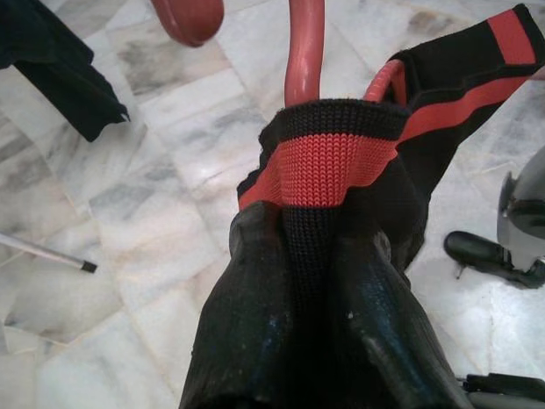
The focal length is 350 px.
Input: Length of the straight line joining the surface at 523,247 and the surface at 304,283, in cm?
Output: About 54.0 cm.
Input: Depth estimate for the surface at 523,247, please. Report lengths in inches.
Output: Approximately 19.0 in.
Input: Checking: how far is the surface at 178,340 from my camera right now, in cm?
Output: It's 79.5 cm away.
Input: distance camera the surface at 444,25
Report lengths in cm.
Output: 98.2 cm, roughly.
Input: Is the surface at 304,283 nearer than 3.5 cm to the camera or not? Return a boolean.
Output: False
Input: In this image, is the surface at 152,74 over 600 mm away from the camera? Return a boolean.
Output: True
